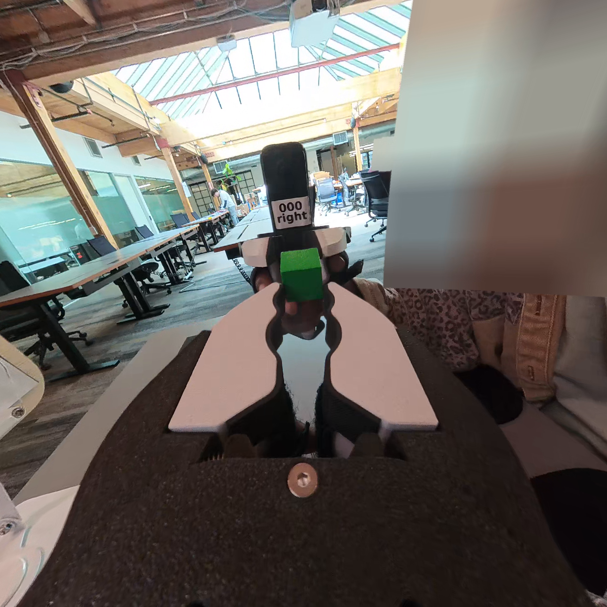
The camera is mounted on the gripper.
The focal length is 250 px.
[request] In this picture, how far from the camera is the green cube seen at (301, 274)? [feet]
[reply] 0.4 feet.
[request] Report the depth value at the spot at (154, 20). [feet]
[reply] 9.9 feet.
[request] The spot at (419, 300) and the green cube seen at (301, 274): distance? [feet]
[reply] 1.0 feet.
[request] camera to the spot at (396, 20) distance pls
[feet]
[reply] 14.6 feet.
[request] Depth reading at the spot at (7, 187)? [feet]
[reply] 13.4 feet.
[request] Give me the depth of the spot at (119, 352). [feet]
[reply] 7.9 feet.
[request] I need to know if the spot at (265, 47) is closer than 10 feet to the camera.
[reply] No.
